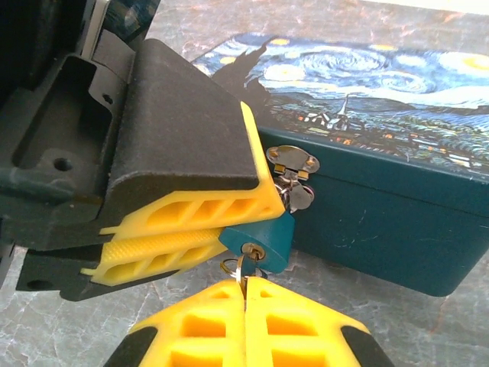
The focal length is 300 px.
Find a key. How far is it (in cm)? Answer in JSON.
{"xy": [243, 266], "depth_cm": 10.0}
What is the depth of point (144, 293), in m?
0.180
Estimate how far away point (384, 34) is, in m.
0.362
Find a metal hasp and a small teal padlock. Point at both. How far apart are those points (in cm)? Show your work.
Metal hasp: pixel (292, 164), depth ≈ 12.8 cm
Small teal padlock: pixel (269, 233), depth ≈ 10.6 cm
Difference in the image plane ≈ 2.8 cm
Depth difference = 12.8 − 10.6 = 2.2 cm
Straight-line distance = √(difference in the image plane² + depth difference²) = √(2.8² + 2.2²) = 3.6 cm
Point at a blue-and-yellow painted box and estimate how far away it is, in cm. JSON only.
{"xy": [367, 115], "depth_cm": 13.8}
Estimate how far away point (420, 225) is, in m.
0.120
